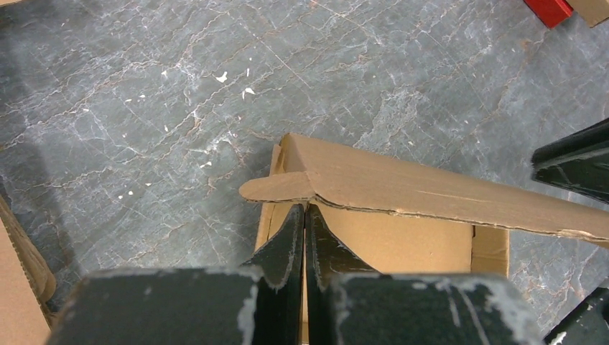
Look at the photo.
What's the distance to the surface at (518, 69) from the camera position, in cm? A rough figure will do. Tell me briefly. Looking through the camera, the surface at (518, 69) is about 35cm away.
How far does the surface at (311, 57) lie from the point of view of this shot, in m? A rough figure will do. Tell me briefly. The surface at (311, 57) has a depth from the camera of 0.29m.
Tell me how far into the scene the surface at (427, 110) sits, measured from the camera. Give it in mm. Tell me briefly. The surface at (427, 110) sits 311mm from the camera.
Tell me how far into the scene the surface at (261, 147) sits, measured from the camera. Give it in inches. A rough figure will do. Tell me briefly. The surface at (261, 147) lies at roughly 10in from the camera.
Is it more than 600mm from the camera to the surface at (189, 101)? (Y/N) N
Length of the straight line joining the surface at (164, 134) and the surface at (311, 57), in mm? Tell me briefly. A string stretched from the surface at (164, 134) to the surface at (311, 57) would measure 147mm.
